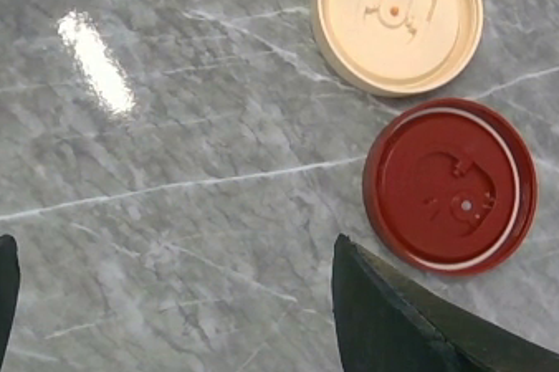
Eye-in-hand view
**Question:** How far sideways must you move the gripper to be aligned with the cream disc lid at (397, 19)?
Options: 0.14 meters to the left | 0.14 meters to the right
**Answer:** 0.14 meters to the right

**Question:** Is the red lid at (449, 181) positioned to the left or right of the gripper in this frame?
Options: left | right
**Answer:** right

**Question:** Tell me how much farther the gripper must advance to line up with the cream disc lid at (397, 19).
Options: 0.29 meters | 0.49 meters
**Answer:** 0.29 meters

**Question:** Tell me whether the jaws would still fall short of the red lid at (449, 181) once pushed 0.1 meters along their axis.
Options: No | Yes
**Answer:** Yes

